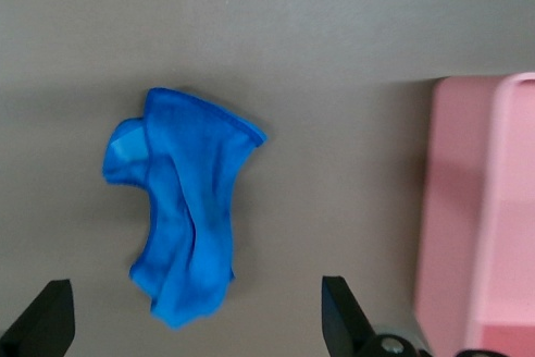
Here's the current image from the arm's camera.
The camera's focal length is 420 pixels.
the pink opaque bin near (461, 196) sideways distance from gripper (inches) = right by 7
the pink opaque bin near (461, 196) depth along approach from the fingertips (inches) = 4
